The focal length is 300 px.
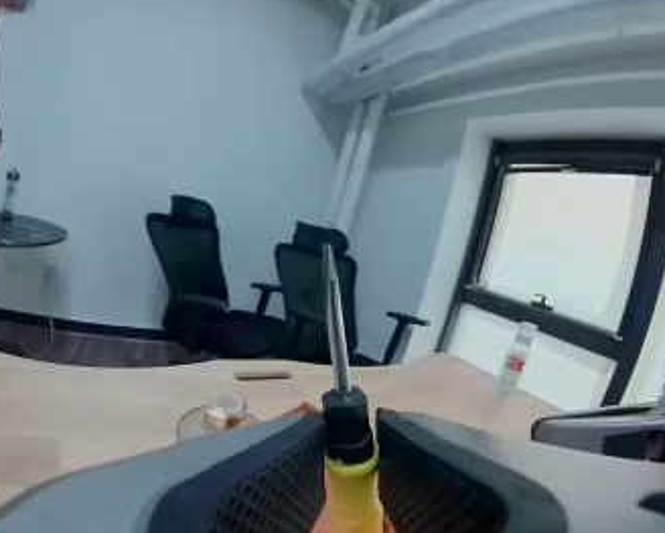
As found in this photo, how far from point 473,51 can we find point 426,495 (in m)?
1.57

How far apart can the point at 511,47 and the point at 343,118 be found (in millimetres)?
1409

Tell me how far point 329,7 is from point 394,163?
1408 millimetres

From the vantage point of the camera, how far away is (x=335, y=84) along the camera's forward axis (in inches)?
73.37

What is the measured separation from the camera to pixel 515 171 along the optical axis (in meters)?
1.44

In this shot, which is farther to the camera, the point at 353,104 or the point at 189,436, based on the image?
the point at 353,104

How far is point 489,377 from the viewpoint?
812 millimetres

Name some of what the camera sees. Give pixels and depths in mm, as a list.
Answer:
- screwdriver [353, 517]: 93 mm

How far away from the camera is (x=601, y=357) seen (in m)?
1.00

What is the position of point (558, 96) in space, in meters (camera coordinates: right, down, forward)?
(0.980, -0.740, 1.041)

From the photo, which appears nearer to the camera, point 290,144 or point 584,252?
point 584,252

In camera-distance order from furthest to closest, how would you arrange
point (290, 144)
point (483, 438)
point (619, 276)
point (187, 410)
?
1. point (290, 144)
2. point (619, 276)
3. point (187, 410)
4. point (483, 438)

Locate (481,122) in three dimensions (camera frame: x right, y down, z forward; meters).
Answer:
(0.769, -0.745, 1.399)

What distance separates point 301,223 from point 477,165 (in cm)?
100.0

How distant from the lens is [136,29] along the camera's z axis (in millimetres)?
1365

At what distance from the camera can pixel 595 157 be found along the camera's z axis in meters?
1.07

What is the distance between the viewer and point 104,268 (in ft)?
5.33

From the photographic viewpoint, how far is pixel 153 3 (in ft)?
4.46
